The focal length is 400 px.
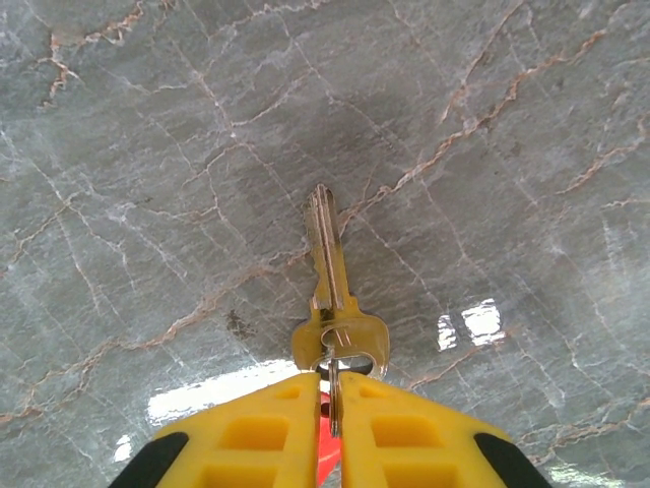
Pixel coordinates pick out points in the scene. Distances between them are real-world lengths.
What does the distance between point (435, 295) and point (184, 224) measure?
2.56 inches

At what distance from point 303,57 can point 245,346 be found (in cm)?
7.3

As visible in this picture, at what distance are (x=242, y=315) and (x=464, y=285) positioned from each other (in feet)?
0.187

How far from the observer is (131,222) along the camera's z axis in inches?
3.86

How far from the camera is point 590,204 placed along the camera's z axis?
3.67 inches

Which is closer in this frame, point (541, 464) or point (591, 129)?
point (591, 129)

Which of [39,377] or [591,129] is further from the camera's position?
[39,377]

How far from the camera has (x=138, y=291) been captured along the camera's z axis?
102mm

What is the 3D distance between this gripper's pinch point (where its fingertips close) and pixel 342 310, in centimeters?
1.9

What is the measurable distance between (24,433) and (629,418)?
169 mm

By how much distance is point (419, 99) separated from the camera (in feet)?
0.292

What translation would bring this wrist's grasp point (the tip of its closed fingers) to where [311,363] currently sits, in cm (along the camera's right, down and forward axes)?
(-0.5, -0.4, 0.8)

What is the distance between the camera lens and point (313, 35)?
87 millimetres

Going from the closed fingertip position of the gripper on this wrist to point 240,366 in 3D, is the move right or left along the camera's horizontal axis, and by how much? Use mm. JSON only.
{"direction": "left", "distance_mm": 24}

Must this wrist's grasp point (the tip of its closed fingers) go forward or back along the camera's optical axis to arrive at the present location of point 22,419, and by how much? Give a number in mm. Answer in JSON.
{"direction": "forward", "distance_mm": 20}

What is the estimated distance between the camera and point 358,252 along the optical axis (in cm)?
9.8

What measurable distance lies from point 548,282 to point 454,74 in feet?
0.181

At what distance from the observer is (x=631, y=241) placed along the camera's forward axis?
9.5cm

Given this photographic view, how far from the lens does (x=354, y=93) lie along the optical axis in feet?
0.293

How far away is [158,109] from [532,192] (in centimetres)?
9.0

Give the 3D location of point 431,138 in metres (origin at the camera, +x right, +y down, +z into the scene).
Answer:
(0.023, -0.023, 0.091)

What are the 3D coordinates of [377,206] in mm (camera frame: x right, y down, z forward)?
(12, -8, 95)

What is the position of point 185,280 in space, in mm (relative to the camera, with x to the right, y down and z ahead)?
(-37, 10, 101)

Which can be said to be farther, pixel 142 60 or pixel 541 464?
pixel 541 464

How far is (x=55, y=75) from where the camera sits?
9.0cm
